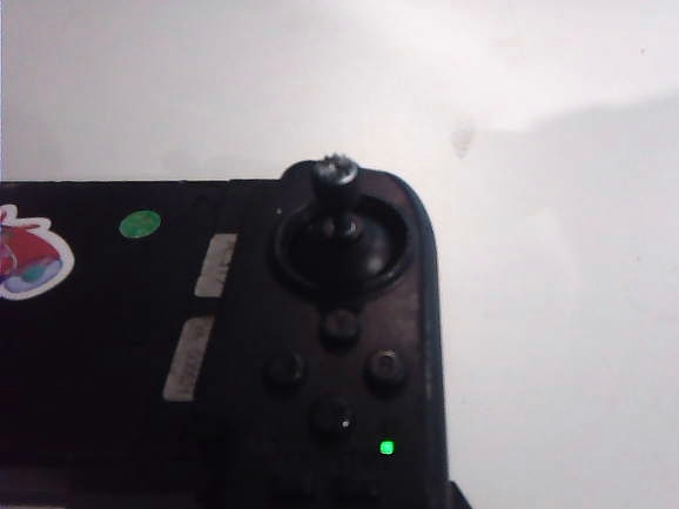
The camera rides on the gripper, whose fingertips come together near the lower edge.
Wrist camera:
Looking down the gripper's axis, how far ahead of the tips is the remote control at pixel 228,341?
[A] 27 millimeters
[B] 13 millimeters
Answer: B
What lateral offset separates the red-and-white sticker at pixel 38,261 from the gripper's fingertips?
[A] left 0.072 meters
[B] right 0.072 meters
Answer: A
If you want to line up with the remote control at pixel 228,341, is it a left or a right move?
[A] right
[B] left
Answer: B
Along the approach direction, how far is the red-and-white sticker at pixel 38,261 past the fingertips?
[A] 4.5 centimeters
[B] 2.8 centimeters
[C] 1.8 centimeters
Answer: A
